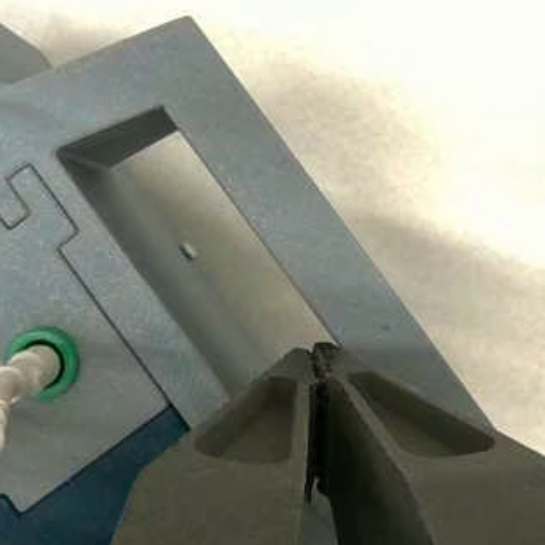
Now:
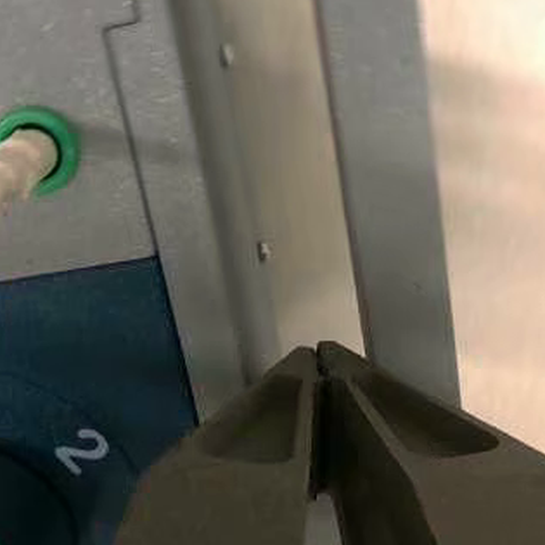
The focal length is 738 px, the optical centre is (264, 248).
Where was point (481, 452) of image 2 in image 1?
on the gripper
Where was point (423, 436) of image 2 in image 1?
on the gripper
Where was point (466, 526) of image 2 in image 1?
on the gripper
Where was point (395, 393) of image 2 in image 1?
on the gripper
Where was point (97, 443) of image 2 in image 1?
out of view
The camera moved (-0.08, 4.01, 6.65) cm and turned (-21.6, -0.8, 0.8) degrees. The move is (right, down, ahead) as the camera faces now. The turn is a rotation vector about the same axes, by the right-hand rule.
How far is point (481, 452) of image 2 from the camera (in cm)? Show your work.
Match in image 1: it moves with the camera, so can't triangulate
Estimated depth ≈ 8.9 cm
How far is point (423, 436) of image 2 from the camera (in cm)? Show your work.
Match in image 1: it moves with the camera, so can't triangulate
Estimated depth ≈ 9.6 cm
